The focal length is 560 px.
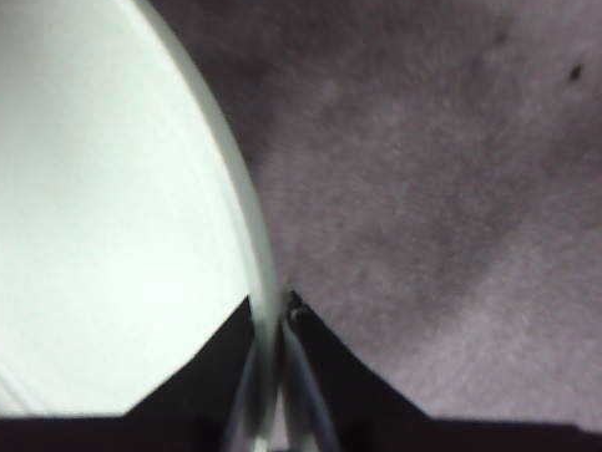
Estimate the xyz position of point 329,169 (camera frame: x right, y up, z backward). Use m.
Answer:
(0.011, 0.021, -0.206)

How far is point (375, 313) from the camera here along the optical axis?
0.209m

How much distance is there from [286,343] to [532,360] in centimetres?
11.5

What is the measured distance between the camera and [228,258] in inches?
5.46

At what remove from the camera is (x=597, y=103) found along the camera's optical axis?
17.5 cm

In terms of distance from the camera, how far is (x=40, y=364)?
0.199 m

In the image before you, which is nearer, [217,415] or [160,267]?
[217,415]

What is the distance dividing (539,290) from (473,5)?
0.311 ft

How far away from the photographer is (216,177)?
108 millimetres

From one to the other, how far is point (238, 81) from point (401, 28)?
63 mm

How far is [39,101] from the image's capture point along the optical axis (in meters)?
0.161

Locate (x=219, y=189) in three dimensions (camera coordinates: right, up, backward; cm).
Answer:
(-1.6, 0.7, -10.9)

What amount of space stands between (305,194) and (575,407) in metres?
0.113

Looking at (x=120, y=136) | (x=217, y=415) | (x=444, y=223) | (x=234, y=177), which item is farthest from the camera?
(x=444, y=223)

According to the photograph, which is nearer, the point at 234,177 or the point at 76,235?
the point at 234,177

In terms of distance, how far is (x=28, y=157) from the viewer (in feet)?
0.572

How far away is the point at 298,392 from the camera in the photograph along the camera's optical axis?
10.0cm

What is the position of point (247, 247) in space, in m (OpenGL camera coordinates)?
(-0.010, -0.004, -0.109)

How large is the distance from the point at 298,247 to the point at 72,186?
85 mm

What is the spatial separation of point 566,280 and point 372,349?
7.0 cm

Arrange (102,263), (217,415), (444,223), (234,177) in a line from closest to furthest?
(217,415) < (234,177) < (102,263) < (444,223)

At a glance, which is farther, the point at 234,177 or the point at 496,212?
the point at 496,212

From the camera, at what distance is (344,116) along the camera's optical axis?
0.201 m
